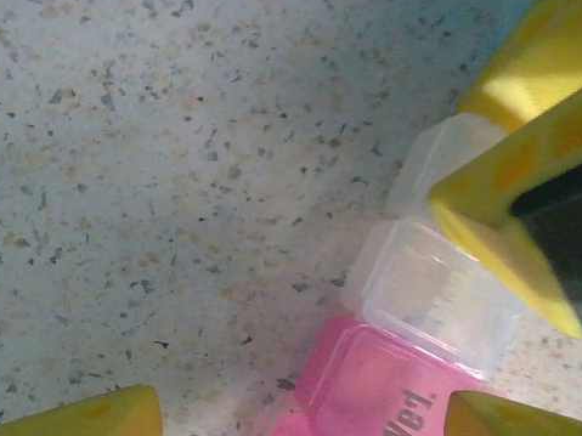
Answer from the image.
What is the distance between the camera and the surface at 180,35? 12.5 cm.
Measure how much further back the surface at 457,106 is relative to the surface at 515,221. 5.5 cm.
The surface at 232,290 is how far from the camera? 12.4 cm.
